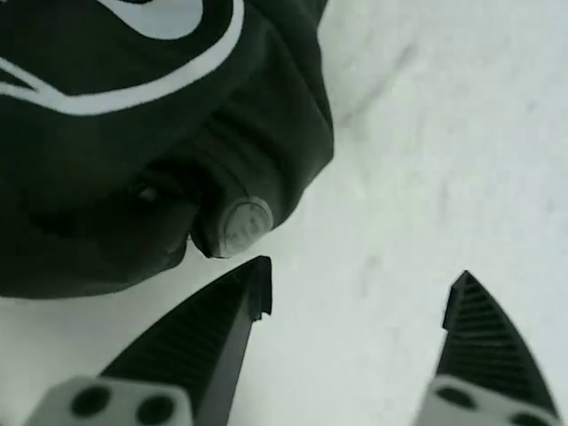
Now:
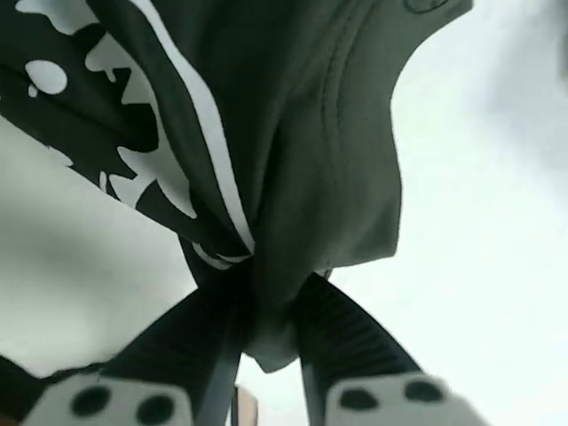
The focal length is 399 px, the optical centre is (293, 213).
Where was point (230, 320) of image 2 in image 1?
on the gripper
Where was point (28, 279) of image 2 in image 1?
hidden
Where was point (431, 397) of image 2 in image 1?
on the gripper
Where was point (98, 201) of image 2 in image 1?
hidden
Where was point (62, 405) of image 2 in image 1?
on the gripper
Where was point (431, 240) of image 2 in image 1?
hidden
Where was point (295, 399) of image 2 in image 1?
out of view
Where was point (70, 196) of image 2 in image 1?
hidden
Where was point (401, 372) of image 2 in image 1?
on the gripper
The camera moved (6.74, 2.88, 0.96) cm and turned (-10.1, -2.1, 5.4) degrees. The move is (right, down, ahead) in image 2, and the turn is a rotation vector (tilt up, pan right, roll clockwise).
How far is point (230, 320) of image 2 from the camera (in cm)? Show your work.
Match in image 1: it moves with the camera, so can't triangulate
Estimated depth ≈ 10.6 cm
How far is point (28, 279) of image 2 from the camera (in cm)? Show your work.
Match in image 1: hidden, so can't triangulate
Estimated depth ≈ 20.6 cm
